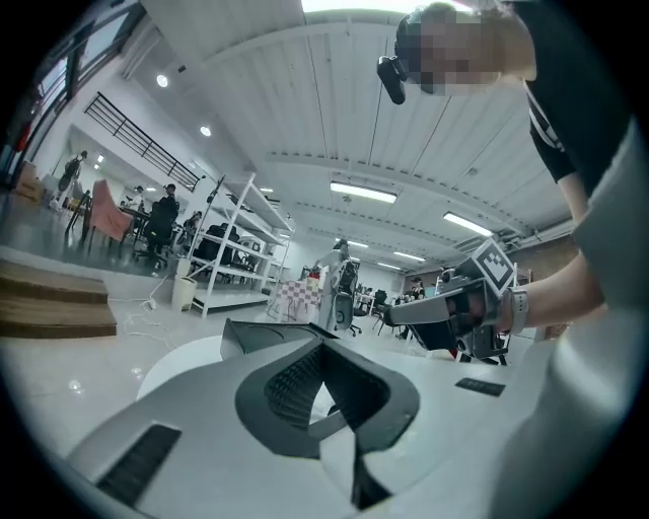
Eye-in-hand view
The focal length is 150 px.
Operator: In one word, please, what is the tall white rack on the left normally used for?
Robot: Storage
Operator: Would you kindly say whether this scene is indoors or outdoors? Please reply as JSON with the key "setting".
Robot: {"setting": "indoors"}
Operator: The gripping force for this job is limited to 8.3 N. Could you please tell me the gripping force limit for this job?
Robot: The gripping force limit for this job is 8.3 N.
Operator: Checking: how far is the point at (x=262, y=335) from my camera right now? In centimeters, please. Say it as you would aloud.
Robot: Twenty-nine centimetres
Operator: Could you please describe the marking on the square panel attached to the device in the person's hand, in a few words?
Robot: A black-and-white blocky square pattern
